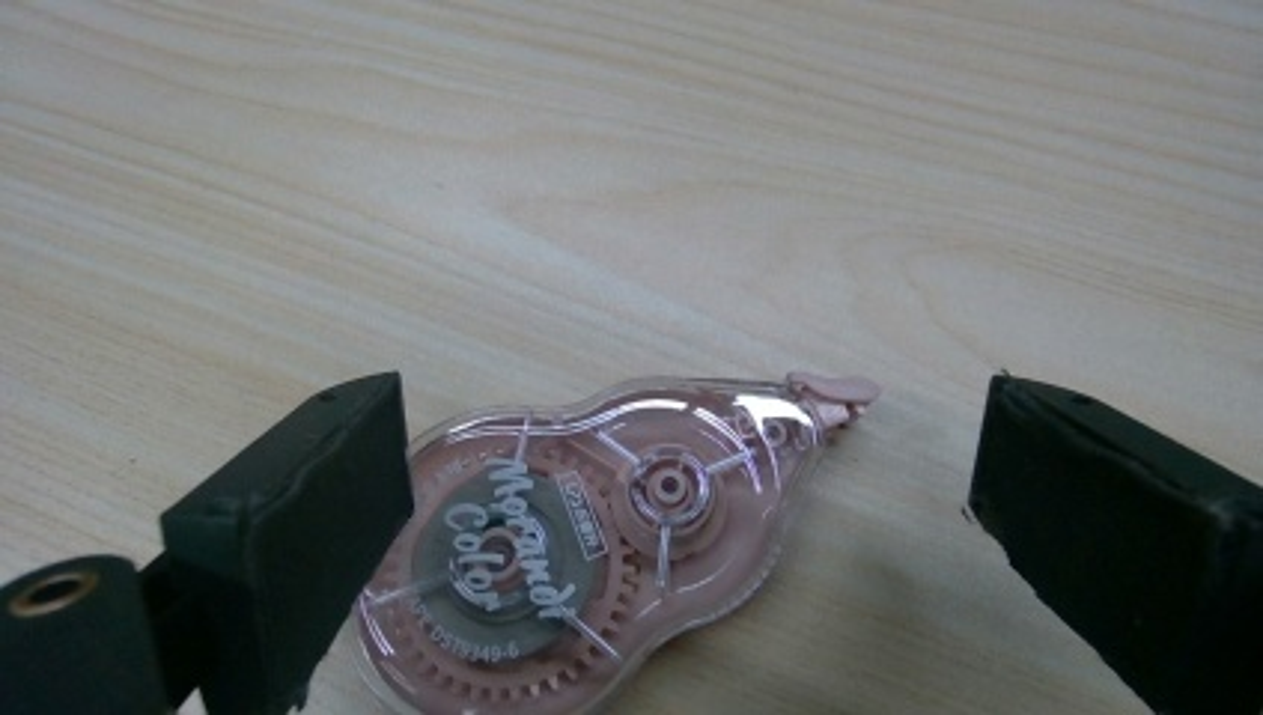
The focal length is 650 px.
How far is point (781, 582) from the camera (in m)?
0.111
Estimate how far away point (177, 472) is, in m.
0.121
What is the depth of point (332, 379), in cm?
12.8
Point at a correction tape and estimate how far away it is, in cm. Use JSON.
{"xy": [591, 540], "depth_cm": 10.8}
